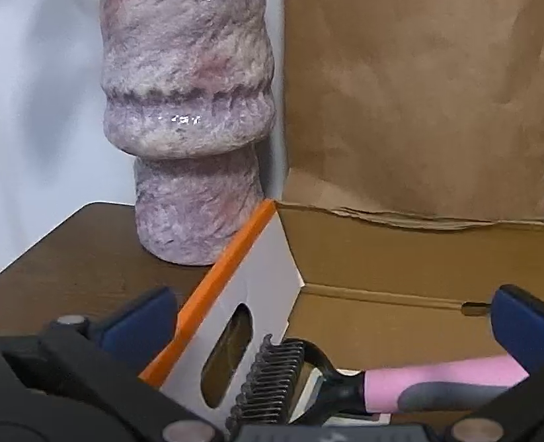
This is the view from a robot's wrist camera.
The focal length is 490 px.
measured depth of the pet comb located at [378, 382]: 22.1 centimeters
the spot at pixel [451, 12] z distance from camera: 29.9 centimeters
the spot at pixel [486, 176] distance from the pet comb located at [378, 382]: 18.1 centimeters
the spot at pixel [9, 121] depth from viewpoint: 53.6 centimeters
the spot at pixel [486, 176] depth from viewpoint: 32.5 centimeters
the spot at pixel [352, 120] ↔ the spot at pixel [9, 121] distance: 42.7 centimeters
